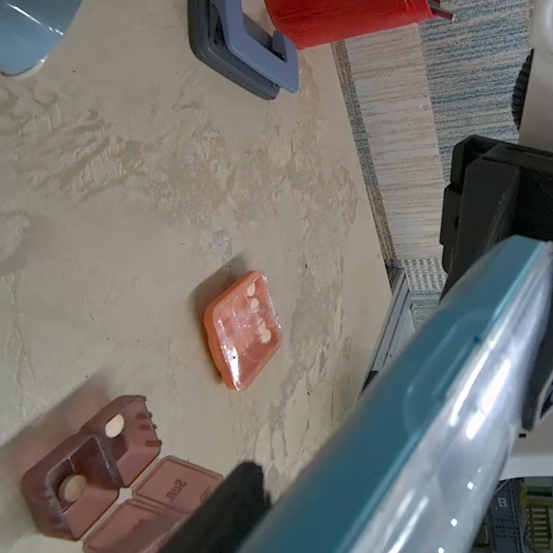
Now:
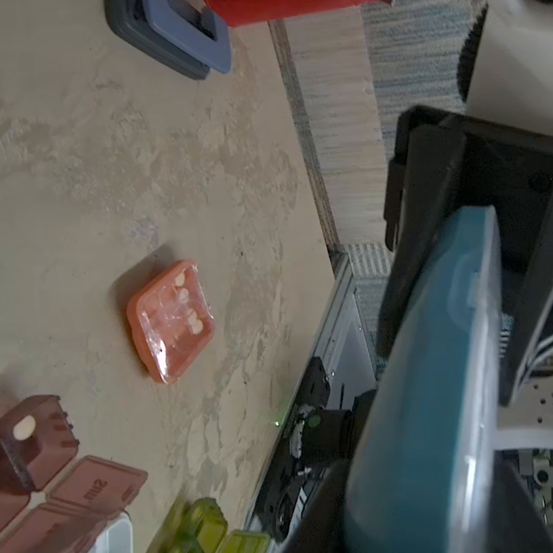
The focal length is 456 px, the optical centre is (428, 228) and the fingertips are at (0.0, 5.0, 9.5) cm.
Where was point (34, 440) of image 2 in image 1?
[122, 438]
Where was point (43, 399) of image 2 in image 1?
[131, 399]
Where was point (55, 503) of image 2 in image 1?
[141, 500]
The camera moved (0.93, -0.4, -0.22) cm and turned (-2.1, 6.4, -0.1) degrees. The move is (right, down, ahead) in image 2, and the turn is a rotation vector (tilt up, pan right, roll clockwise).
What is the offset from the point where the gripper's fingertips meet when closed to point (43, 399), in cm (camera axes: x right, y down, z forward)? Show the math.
Match in image 1: (131, 399)
Lens distortion: small
Without the rotation = (131, 399) rotated by (2.1, -6.4, 0.1) degrees = (57, 393)
Parallax in x = 57 - 43 = 14 px
Pixels from centre = 57 - 428 = -371 px
Depth = (focal length * move right - pixels from centre * move ahead) / parallax = (456 * 0.93 - (-371) * (-0.22)) / 14 = (424.08 - 81.62) / 14 = 342.46 / 14 = 24.5 cm
Right of the camera: about -20.7 cm
Down from the camera: about 8.6 cm
From the fingertips = (right, down, depth) - fingertips = (-20.7, 8.6, 24.5) - (0.0, 5.0, 9.5) = (-20.7, 3.6, 15.0) cm
Would the fingertips close on that exact spot? no
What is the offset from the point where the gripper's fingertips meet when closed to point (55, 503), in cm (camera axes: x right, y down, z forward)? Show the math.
Match in image 1: (141, 500)
Lens distortion: small
Without the rotation = (141, 500) rotated by (2.1, -6.4, 0.1) degrees = (71, 498)
Parallax in x = 71 - 55 = 16 px
Pixels from centre = 71 - 428 = -357 px
Depth = (focal length * move right - pixels from centre * move ahead) / parallax = (456 * 0.93 - (-357) * (-0.22)) / 16 = (424.08 - 78.54) / 16 = 345.54 / 16 = 21.6 cm
Right of the camera: about -17.7 cm
Down from the camera: about 12.3 cm
From the fingertips = (right, down, depth) - fingertips = (-17.7, 12.3, 21.6) - (0.0, 5.0, 9.5) = (-17.7, 7.3, 12.1) cm
Would the fingertips close on that exact spot? no
